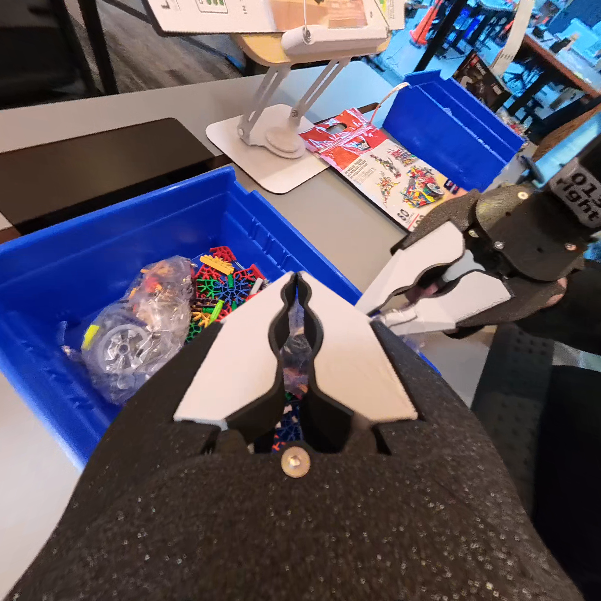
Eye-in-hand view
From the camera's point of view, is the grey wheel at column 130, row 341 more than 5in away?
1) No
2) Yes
2) Yes
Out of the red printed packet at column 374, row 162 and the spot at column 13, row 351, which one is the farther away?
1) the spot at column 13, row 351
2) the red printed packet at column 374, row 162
2) the red printed packet at column 374, row 162
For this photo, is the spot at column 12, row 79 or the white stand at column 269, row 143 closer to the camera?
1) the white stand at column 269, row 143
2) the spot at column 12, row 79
1) the white stand at column 269, row 143
